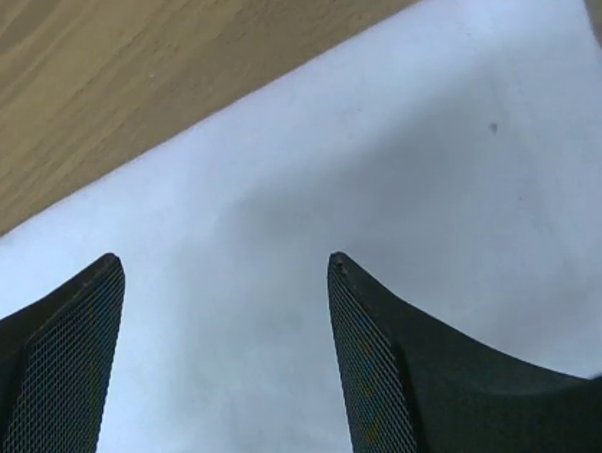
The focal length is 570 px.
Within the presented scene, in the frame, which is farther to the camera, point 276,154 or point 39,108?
point 39,108

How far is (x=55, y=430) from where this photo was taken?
9.4cm

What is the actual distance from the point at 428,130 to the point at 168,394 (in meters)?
0.13

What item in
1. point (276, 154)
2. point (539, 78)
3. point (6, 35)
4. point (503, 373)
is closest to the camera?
point (503, 373)

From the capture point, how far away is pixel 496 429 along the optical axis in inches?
2.06

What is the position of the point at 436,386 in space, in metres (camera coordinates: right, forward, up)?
(0.016, 0.069, -0.019)

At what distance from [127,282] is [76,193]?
3.8 cm

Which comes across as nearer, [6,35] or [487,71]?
[487,71]

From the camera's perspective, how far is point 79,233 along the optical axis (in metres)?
0.20

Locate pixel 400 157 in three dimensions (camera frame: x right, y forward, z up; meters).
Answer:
(0.029, 0.170, 0.021)

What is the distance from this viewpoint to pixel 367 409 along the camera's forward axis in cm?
10.5

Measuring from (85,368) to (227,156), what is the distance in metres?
0.09

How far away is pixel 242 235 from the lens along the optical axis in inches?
7.41

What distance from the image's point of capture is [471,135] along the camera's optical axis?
0.535ft

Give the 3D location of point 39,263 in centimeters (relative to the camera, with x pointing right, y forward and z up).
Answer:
(-10.2, 21.2, -1.5)

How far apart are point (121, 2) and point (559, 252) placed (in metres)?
0.16

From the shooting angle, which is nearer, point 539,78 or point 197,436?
point 539,78

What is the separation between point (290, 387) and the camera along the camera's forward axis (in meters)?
0.19

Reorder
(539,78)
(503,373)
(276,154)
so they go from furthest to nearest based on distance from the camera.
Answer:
(276,154), (539,78), (503,373)

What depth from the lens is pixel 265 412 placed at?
19.8 cm

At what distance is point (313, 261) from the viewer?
7.22 inches

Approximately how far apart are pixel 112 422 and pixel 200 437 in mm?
37

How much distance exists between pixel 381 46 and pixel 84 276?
10.5cm
